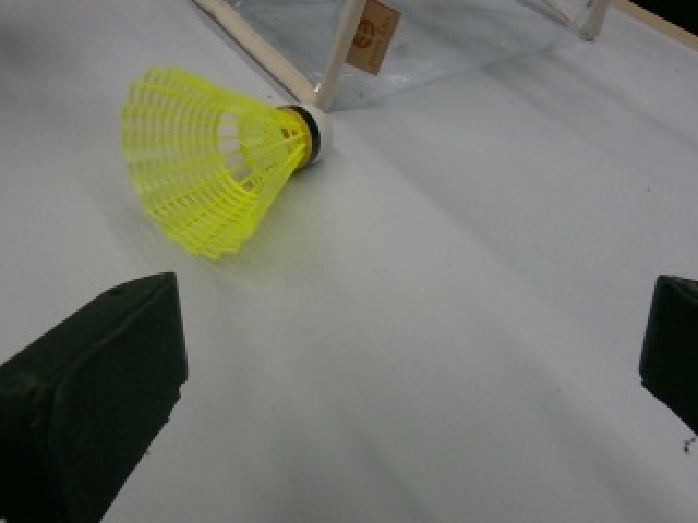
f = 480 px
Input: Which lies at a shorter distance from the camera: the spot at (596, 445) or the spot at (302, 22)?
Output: The spot at (596, 445) is nearer the lens.
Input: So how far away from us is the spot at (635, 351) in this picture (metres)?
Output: Close to 0.17 meters.
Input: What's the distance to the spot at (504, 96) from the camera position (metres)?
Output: Estimated at 0.28 meters.
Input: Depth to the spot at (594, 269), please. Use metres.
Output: The depth is 0.20 meters.
